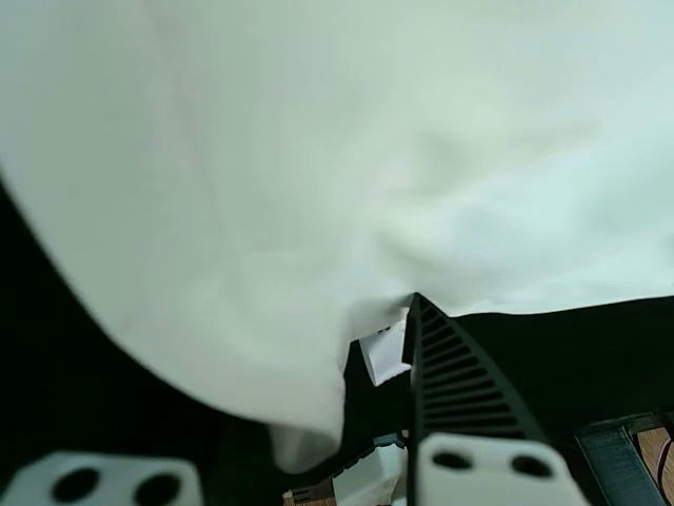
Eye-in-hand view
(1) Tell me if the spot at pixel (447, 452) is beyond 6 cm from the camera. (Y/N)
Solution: Y
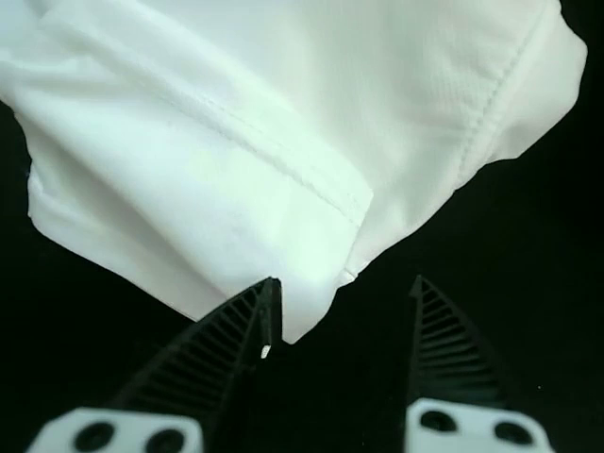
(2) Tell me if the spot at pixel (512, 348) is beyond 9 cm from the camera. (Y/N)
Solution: Y
